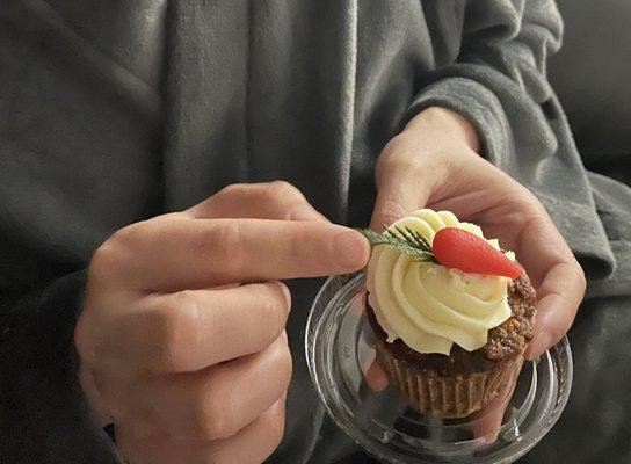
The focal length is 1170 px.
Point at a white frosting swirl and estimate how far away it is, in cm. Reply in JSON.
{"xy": [434, 294], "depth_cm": 40.1}
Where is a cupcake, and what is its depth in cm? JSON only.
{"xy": [448, 313], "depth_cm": 39.7}
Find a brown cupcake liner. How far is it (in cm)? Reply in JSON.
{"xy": [448, 386], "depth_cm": 41.2}
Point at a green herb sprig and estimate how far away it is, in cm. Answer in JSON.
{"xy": [401, 241], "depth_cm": 39.0}
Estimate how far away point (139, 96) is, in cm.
39.9
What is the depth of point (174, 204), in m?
0.420
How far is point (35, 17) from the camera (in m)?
0.385
